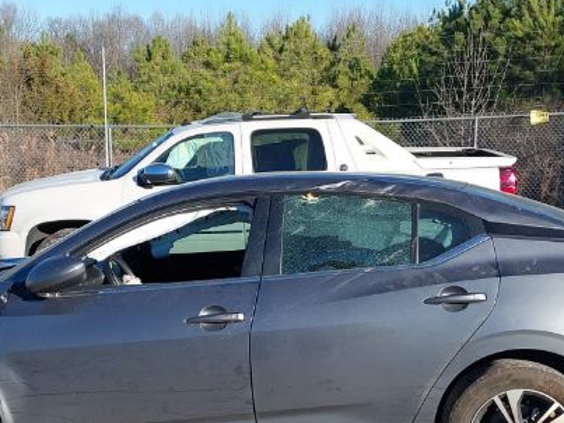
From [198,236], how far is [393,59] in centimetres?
2319

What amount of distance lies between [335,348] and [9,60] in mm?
31409

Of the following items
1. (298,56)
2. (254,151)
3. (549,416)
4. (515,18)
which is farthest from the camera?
(298,56)

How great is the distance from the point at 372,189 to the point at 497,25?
64.8 feet

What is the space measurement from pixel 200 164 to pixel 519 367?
5835mm

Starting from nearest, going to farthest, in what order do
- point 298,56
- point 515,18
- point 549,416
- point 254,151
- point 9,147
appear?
point 549,416
point 254,151
point 9,147
point 515,18
point 298,56

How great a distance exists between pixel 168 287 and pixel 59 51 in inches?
1221

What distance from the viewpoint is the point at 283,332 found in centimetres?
431

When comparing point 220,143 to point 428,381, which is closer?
point 428,381

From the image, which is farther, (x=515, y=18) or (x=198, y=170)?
(x=515, y=18)

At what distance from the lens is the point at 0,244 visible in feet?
31.1

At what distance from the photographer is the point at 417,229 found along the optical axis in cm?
452

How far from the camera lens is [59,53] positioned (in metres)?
33.9

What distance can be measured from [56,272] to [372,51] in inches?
1843

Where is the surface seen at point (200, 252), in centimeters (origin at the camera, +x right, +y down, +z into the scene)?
(-46, 24, 511)

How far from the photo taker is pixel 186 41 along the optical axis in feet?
196

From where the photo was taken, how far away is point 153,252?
5.18 meters

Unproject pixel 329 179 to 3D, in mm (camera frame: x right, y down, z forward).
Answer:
(249, -162, 4725)

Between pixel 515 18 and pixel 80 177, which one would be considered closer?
pixel 80 177

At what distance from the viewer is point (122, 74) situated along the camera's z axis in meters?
33.0

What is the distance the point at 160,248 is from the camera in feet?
17.0

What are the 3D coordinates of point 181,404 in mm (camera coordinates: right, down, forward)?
(-497, 949, 4389)

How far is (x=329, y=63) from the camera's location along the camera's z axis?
32727mm
